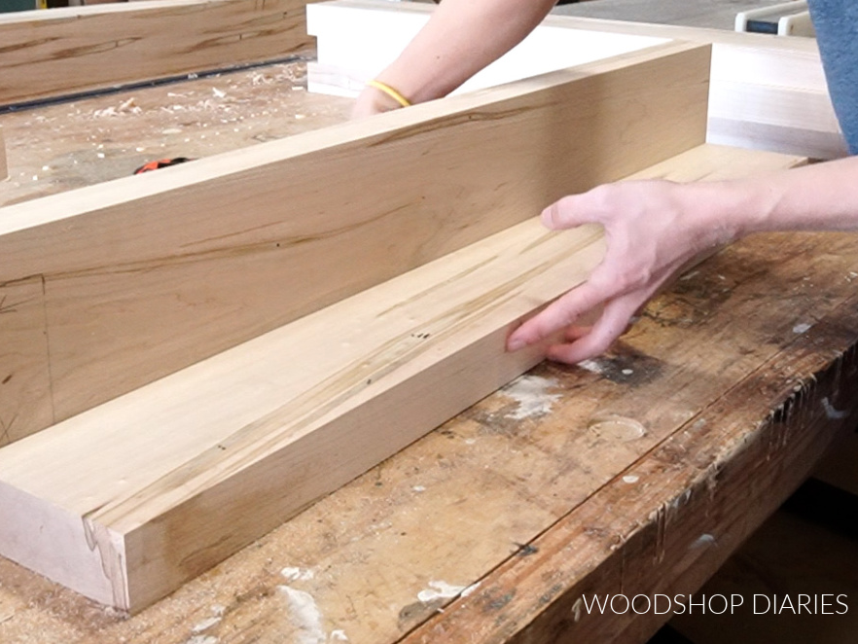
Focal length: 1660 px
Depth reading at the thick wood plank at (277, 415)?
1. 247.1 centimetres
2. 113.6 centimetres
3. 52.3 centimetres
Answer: 2.
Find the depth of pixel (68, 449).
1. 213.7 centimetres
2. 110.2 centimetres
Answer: 2.
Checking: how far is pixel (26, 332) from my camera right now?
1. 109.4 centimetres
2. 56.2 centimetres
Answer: 1.
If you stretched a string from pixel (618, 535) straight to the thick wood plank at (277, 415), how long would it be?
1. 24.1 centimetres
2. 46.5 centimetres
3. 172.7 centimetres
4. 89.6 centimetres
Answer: 1.
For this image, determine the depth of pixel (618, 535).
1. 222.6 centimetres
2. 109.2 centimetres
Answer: 2.
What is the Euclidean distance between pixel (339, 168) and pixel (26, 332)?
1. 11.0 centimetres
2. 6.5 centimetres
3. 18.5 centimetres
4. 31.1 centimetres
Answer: 4.
